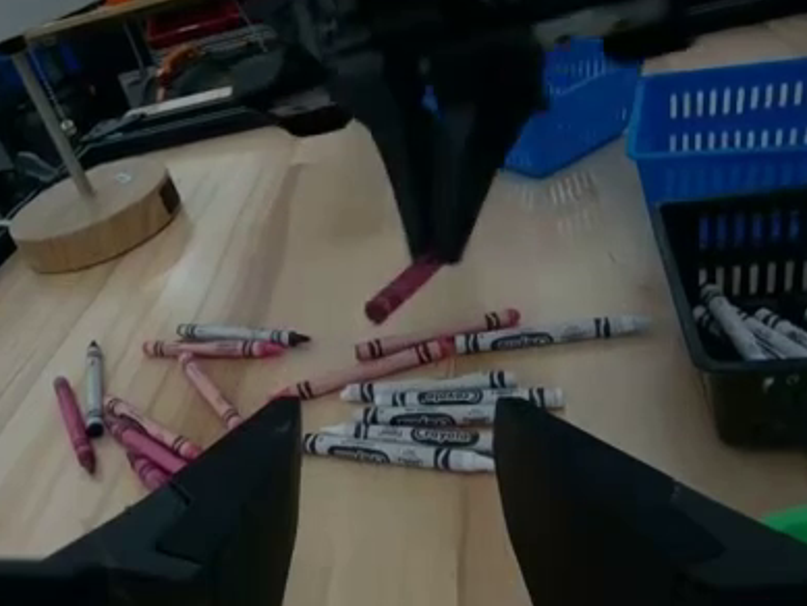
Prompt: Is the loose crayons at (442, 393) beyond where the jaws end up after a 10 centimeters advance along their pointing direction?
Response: Yes

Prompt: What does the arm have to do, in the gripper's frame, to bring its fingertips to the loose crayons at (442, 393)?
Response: Right: 34 millimeters, down: 81 millimeters, forward: 176 millimeters

